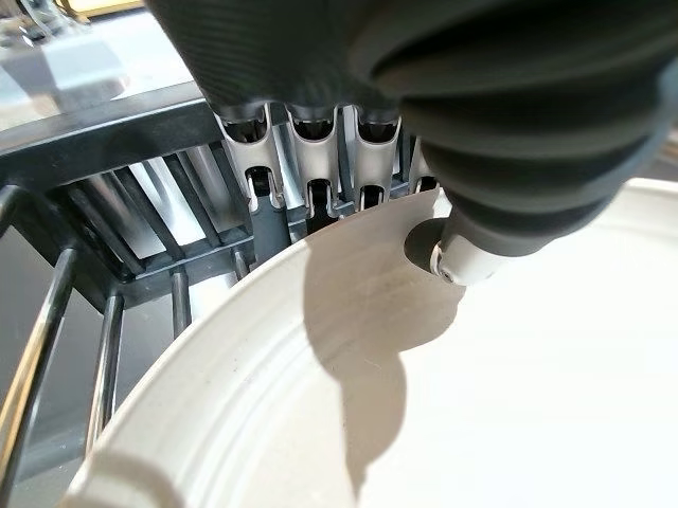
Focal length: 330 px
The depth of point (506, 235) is 6.5cm.
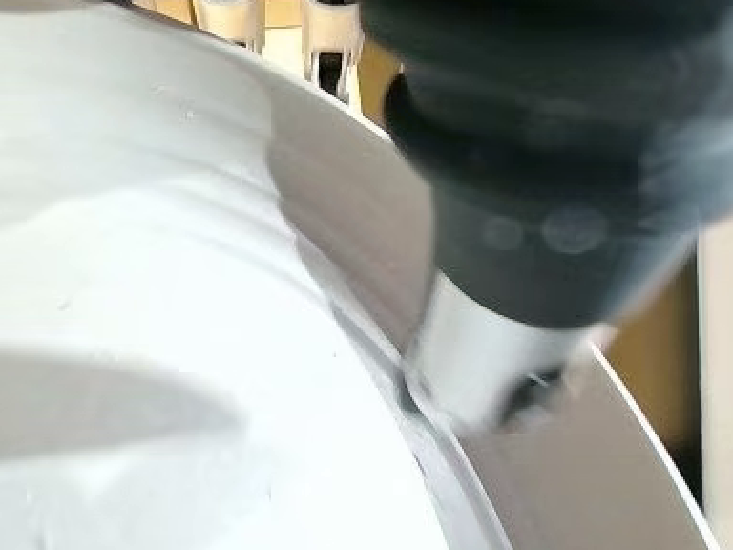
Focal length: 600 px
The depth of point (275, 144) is 10.8cm.
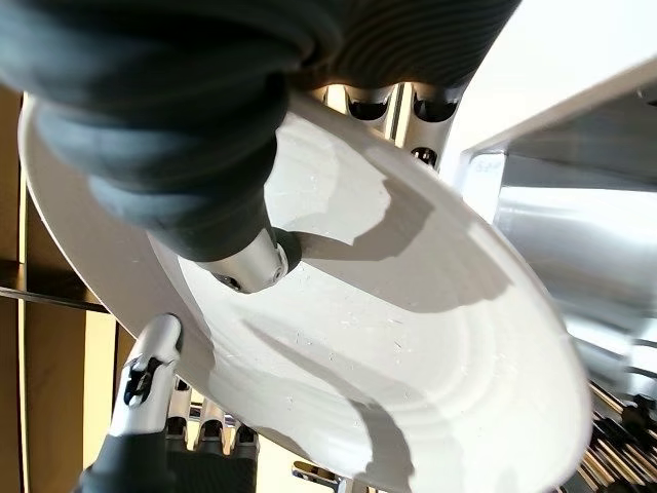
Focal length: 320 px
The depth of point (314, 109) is 6.8cm.
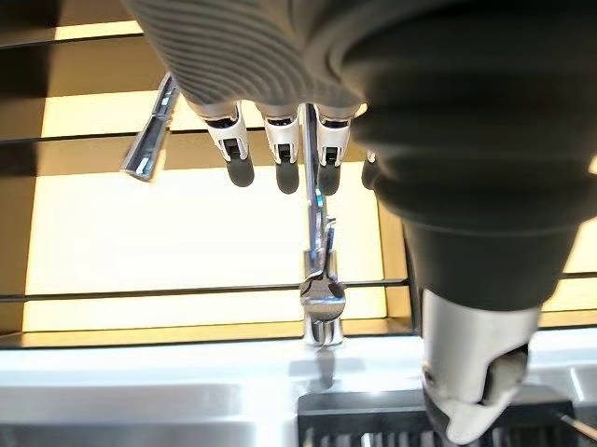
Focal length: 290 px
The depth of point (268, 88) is 7.9cm.
